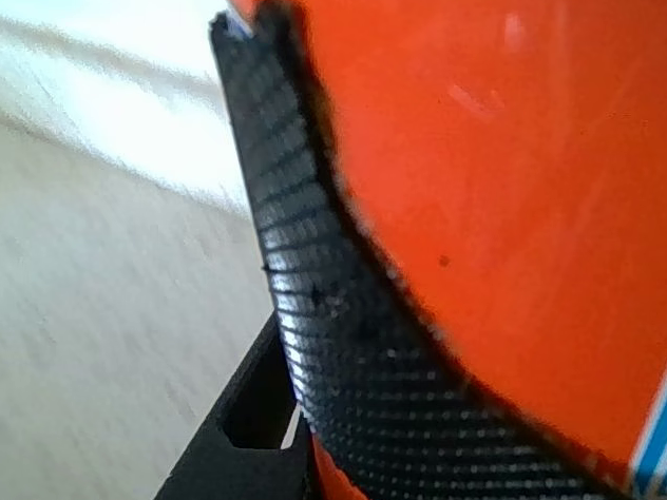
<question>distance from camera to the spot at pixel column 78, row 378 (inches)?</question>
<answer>8.4 inches.</answer>
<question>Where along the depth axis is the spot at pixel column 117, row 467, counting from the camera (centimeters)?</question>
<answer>18.8 centimeters.</answer>
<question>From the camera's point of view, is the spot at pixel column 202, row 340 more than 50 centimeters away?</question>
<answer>No.</answer>
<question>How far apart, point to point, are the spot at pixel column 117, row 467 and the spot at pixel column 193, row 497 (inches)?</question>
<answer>4.5 inches.</answer>
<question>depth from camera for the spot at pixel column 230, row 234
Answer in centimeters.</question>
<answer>25.2 centimeters.</answer>
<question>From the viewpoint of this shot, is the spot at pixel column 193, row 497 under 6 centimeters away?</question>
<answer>No.</answer>
